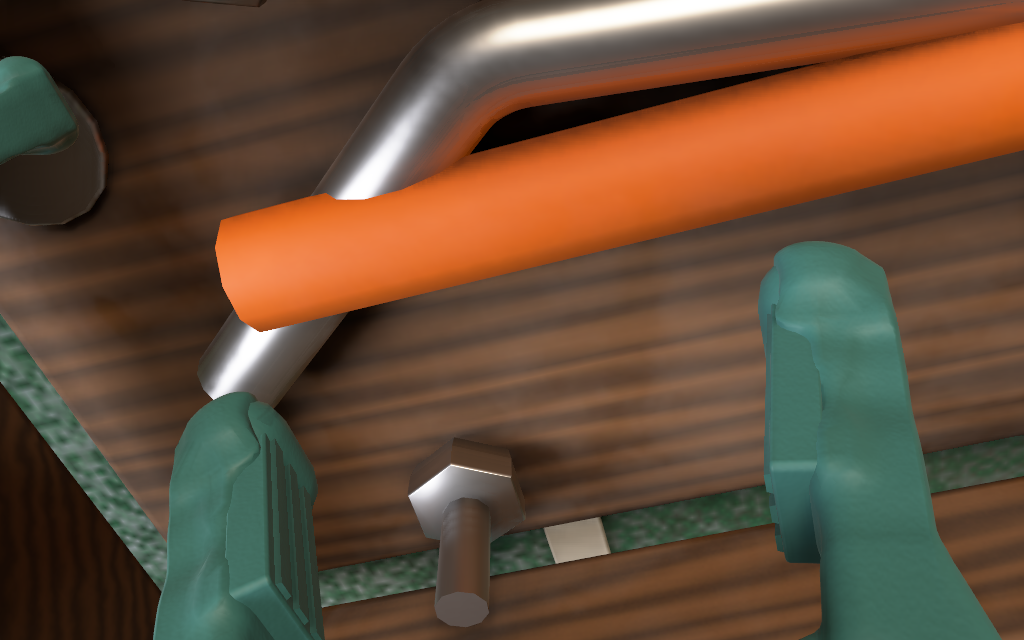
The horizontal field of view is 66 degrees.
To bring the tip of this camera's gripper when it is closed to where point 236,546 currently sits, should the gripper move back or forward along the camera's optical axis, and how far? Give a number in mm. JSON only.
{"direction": "back", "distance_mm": 26}

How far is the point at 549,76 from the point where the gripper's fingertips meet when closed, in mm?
147

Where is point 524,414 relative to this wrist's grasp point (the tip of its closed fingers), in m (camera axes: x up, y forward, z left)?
(-0.034, 0.236, -0.004)

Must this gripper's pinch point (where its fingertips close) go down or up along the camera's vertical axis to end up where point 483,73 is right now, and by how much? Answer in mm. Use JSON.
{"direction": "up", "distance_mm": 84}

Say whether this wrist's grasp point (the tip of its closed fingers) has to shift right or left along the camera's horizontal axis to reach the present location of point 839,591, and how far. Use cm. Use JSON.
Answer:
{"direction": "right", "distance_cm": 2.8}

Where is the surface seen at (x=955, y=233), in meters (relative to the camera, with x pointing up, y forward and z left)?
(0.034, 0.312, -0.175)

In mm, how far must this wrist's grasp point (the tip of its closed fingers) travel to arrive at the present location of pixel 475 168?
149

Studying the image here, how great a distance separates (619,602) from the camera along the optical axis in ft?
1.100

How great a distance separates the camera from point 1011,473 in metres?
0.393

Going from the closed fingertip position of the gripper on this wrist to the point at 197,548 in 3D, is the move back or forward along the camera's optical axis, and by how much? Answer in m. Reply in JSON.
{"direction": "back", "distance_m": 0.021}

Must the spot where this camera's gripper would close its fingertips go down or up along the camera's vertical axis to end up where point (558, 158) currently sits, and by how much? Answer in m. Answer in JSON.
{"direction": "up", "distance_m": 0.060}

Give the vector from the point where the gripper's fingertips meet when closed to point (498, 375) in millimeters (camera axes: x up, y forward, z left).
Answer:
(-16, 224, 7)

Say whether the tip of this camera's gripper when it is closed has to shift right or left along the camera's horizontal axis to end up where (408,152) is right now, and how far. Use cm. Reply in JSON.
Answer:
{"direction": "left", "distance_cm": 3.5}

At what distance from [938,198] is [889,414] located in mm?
257

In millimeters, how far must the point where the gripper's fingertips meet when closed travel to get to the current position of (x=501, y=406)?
235

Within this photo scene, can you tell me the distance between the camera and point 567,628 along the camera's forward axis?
33.1cm

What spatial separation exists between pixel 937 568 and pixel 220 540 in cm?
8.0

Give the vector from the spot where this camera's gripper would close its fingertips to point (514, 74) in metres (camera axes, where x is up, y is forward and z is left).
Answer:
(0.084, 0.119, 0.001)

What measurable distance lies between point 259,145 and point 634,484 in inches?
8.99

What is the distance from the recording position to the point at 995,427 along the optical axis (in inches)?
14.37
